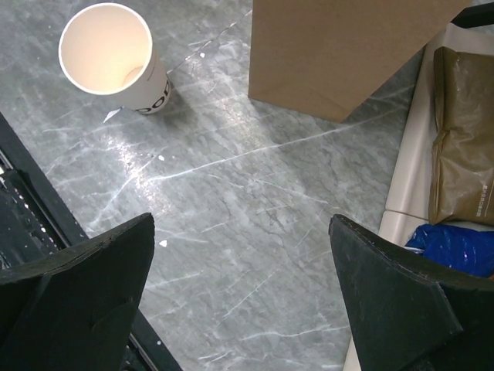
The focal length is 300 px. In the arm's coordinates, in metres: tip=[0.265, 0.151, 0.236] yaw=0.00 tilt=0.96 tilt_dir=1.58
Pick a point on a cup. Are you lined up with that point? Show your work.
Cup: pixel (109, 57)
Where the gripper would land if it went straight down: (255, 214)
Gap right in the picture ≈ -0.161 m
Gap up in the picture ≈ 0.176 m
Picture right, in the arm's axes = (cos(yaw), sin(yaw)) = (cos(0.00), sin(0.00)) = (1.000, 0.000)
Picture up, in the arm's axes = (-sin(yaw), cos(yaw)) = (0.000, 1.000)
Move = gap right * picture right + gap up * picture up = -0.161 * (1.000, 0.000) + 0.176 * (0.000, 1.000) = (-0.161, 0.176) m
New position = tip + move = (0.265, 0.151) + (-0.161, 0.176) = (0.104, 0.327) m
Length of the move = sqrt((-0.161)^2 + 0.176^2) = 0.239 m
Lined up (within 0.02 m)? 0.239 >= 0.02, so no
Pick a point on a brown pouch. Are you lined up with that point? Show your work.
Brown pouch: pixel (461, 185)
Where the gripper would land if it went straight down: (255, 214)
Gap right in the picture ≈ 0.219 m
Gap up in the picture ≈ 0.031 m
Picture right, in the arm's axes = (cos(yaw), sin(yaw)) = (cos(0.00), sin(0.00)) = (1.000, 0.000)
Picture up, in the arm's axes = (-sin(yaw), cos(yaw)) = (0.000, 1.000)
Move = gap right * picture right + gap up * picture up = 0.219 * (1.000, 0.000) + 0.031 * (0.000, 1.000) = (0.219, 0.031) m
New position = tip + move = (0.265, 0.151) + (0.219, 0.031) = (0.484, 0.182) m
Length of the move = sqrt(0.219^2 + 0.031^2) = 0.221 m
Lined up (within 0.02 m)? 0.221 >= 0.02, so no
